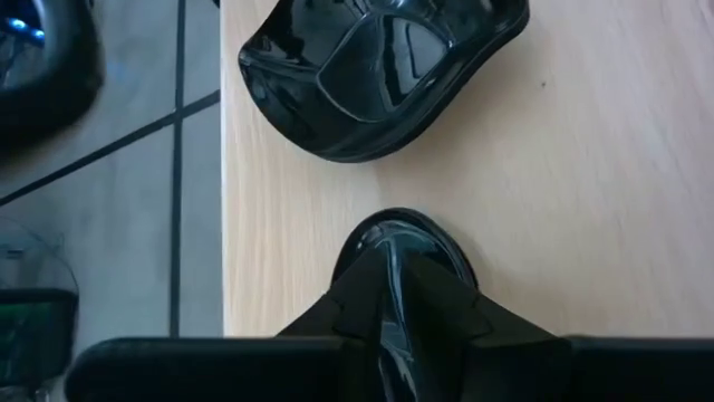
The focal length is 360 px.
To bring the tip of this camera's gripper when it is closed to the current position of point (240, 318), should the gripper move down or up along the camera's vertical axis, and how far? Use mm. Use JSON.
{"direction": "down", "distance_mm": 34}

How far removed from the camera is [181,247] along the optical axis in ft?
5.958

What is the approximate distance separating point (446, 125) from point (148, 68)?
2.676m

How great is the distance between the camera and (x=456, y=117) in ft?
0.434

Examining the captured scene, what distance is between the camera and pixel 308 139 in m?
0.132

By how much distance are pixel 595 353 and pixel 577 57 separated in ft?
0.367

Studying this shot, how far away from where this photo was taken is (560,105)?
0.115 meters

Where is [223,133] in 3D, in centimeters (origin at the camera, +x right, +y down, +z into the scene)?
(-7.4, -3.9, 19.7)

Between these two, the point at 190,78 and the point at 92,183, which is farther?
the point at 92,183

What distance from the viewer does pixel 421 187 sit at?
135 millimetres

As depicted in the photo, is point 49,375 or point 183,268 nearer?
point 183,268

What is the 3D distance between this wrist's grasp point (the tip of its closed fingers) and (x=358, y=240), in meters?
0.032

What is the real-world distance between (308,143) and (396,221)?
43mm

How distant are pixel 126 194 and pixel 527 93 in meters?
2.500

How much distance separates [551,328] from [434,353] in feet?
0.170

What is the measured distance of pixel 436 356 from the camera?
74 millimetres

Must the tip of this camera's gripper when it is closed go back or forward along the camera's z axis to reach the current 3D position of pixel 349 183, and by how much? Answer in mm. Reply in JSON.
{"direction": "forward", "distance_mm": 41}

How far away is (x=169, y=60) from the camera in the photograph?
218.2cm

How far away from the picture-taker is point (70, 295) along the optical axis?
7.288 feet

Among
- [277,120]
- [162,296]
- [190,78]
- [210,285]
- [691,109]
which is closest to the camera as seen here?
[691,109]

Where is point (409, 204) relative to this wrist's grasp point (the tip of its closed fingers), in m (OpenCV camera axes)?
(0.009, -0.019, 0.026)

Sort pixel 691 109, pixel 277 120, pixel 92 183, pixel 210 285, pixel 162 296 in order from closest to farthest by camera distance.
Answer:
pixel 691 109 → pixel 277 120 → pixel 210 285 → pixel 162 296 → pixel 92 183

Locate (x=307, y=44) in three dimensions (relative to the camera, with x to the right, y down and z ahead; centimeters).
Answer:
(-2.1, -6.4, 14.4)

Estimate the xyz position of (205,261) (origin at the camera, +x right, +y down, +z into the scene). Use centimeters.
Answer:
(-72.7, 27.1, 170.4)

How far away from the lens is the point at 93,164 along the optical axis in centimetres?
241.9

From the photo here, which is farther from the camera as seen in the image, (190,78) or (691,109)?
(190,78)

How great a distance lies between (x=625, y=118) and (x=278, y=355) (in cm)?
11.9
